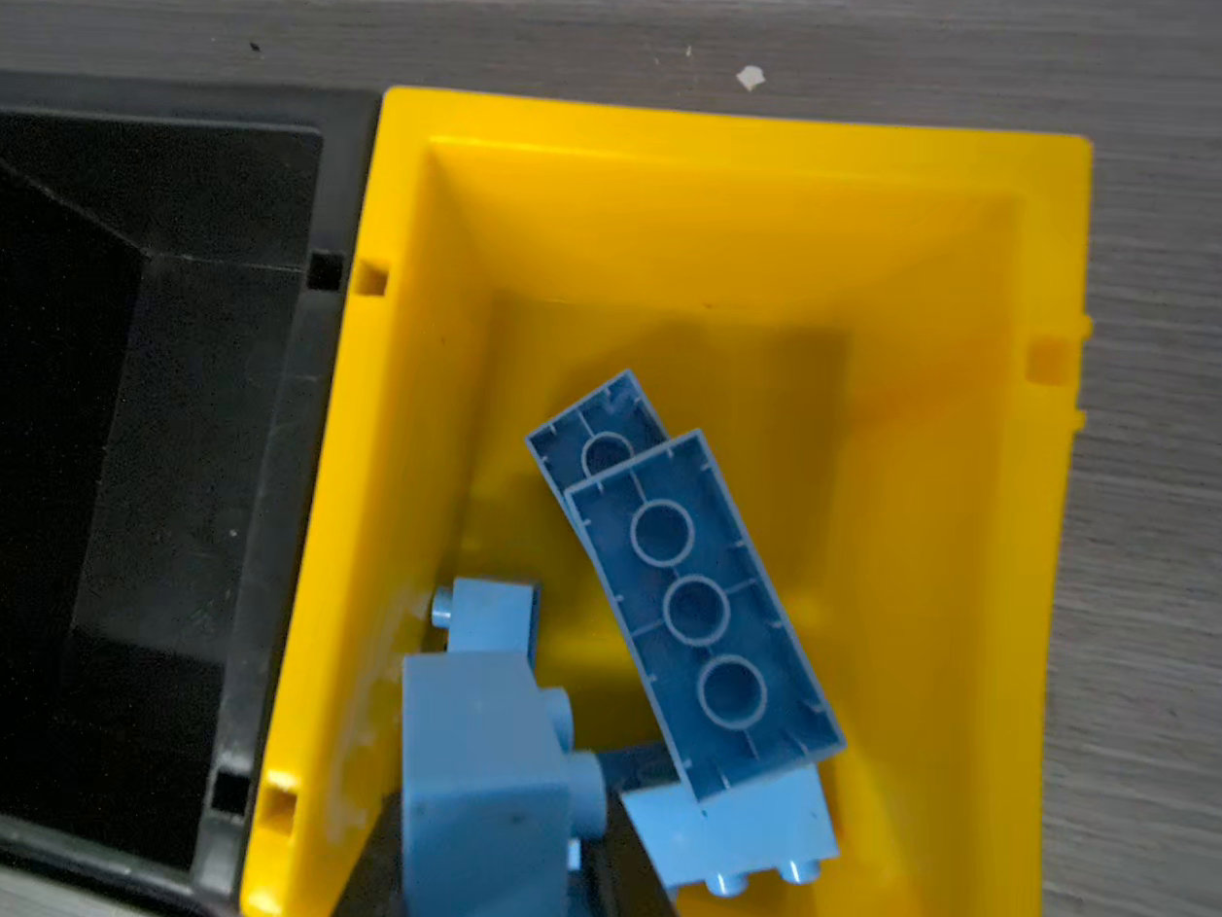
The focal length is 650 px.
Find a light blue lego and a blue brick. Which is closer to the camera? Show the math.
Light blue lego: pixel (742, 707), depth ≈ 13.1 cm
Blue brick: pixel (606, 428), depth ≈ 16.3 cm
Compare the depths: 13.1 < 16.3
Closer: light blue lego
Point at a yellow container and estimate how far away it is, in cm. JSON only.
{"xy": [800, 299], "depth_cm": 16.3}
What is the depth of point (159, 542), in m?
0.205
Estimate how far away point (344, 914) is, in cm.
7.0
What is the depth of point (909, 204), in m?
0.111
